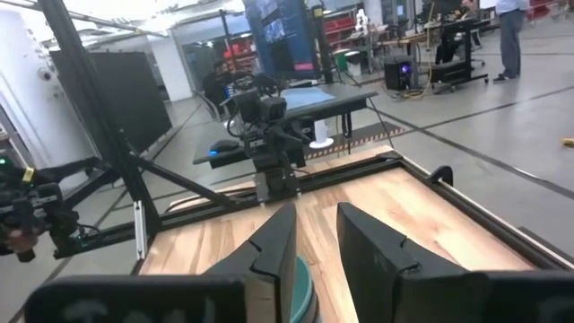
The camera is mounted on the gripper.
* **the surface at (119, 78) depth:** 3.82 m.
* **extra depth of the surface at (341, 44) over the surface at (36, 142):** 2.10 m.
* **camera range to the surface at (347, 183):** 0.83 m.
* **line length the surface at (347, 183) to the surface at (341, 44):** 5.22 m.
* **depth order the surface at (465, 63) vs the surface at (4, 231) - farther:** The surface at (465, 63).
* **Euclidean the surface at (254, 124)–the surface at (119, 78):** 3.92 m.
